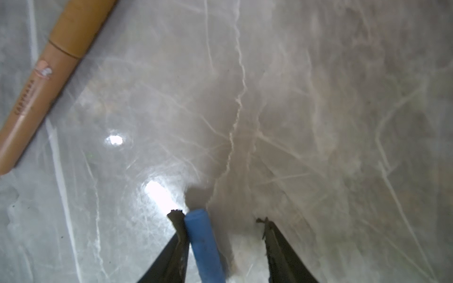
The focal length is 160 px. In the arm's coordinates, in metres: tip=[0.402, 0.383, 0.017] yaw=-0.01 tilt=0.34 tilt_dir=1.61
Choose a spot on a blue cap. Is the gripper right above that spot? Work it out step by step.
Blue cap: at (203, 242)
Going straight down, the gripper lands at: (224, 227)
Error right in the image ≈ -0.012 m
Error up in the image ≈ -0.001 m
Image right, in the arm's axes = (cos(yaw), sin(yaw)) = (cos(-0.01), sin(-0.01)) = (1.000, -0.010)
Image up, in the arm's axes = (-sin(yaw), cos(yaw)) = (0.010, 1.000)
Move = error right × image right + error up × image up = -0.012 × (1.000, -0.010) + (-0.001) × (0.010, 1.000) = (-0.012, -0.001) m
Target = tip + move = (0.402, 0.383) + (-0.012, -0.001) = (0.390, 0.382) m
Distance to move = √((-0.012)² + (-0.001)²) = 0.012 m
Lined up (within 0.02 m)? 0.012 < 0.02, so yes
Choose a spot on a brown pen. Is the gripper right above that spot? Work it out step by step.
Brown pen: at (41, 80)
Going straight down, the gripper lands at: (224, 227)
Error right in the image ≈ -0.092 m
Error up in the image ≈ 0.080 m
Image right, in the arm's axes = (cos(yaw), sin(yaw)) = (cos(-0.01), sin(-0.01)) = (1.000, -0.010)
Image up, in the arm's axes = (-sin(yaw), cos(yaw)) = (0.010, 1.000)
Move = error right × image right + error up × image up = -0.092 × (1.000, -0.010) + 0.080 × (0.010, 1.000) = (-0.091, 0.081) m
Target = tip + move = (0.402, 0.383) + (-0.091, 0.081) = (0.311, 0.464) m
Distance to move = √((-0.091)² + 0.081²) = 0.122 m
Lined up (within 0.02 m)? 0.122 ≥ 0.02, so no
